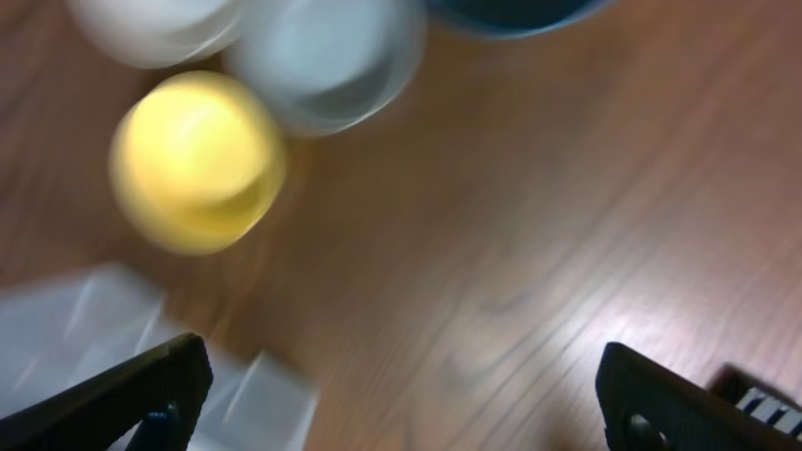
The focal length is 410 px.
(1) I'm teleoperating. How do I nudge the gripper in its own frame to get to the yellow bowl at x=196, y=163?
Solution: left by 17.2 cm, down by 2.4 cm, forward by 25.9 cm
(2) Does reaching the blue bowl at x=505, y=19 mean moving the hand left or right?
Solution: right
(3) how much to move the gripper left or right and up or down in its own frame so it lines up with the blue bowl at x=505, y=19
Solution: right by 7.4 cm, up by 8.4 cm
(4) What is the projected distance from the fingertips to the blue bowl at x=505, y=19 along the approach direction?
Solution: about 24.4 cm
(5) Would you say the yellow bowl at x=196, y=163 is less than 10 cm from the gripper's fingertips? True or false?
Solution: false
